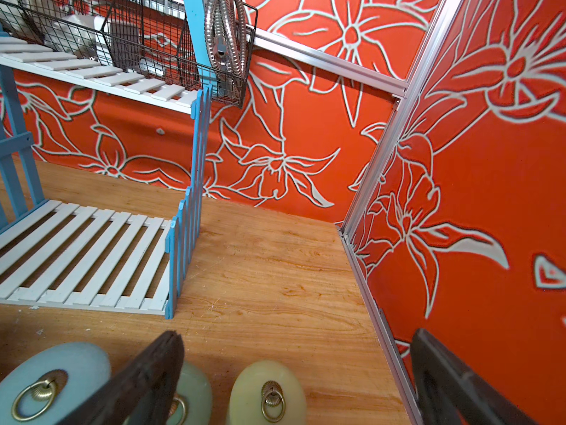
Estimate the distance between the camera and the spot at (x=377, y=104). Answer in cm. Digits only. 59.5
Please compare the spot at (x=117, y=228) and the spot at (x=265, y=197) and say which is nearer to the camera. spot at (x=117, y=228)
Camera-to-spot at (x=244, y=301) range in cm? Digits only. 43.9
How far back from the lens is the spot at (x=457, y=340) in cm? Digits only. 36.4
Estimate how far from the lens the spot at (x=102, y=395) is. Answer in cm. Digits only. 6.7
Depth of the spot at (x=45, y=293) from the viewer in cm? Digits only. 34.9
